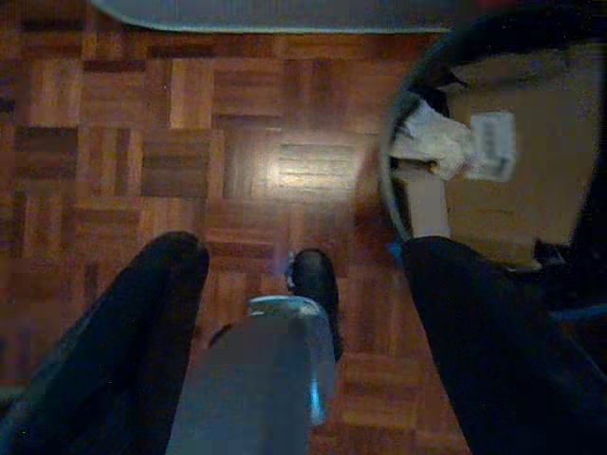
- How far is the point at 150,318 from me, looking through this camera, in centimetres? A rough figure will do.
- 7 centimetres.
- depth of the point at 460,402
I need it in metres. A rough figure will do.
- 0.08 metres.
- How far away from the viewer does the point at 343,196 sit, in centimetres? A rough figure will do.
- 64 centimetres.
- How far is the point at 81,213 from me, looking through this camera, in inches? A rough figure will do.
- 27 inches.
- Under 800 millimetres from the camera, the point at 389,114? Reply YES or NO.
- YES.
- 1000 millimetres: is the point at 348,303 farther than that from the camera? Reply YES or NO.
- NO.
